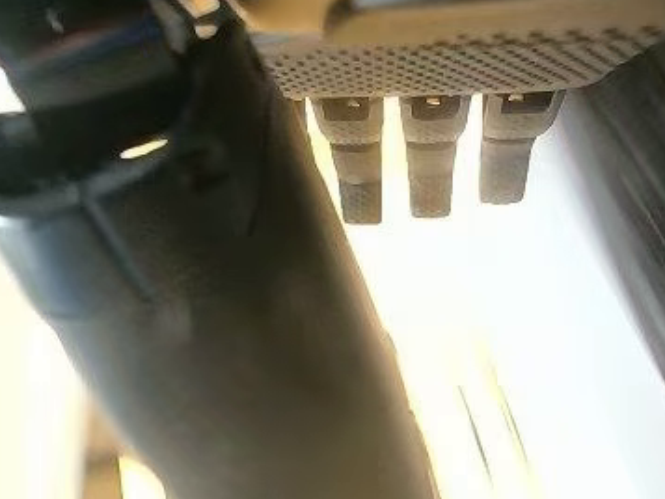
The depth of the spot at pixel (246, 447) is 7 cm.
The spot at pixel (235, 460) appears at a camera distance of 7 cm.
In camera coordinates, the spot at pixel (526, 110) has a depth of 13 cm.
The spot at pixel (384, 15) appears at a camera distance of 6 cm.
From where the picture was taken, the spot at pixel (185, 349) is about 6 cm away.
Looking through the camera, the spot at pixel (382, 458) is about 8 cm away.
From where the picture was taken, the spot at pixel (224, 404) is about 7 cm away.
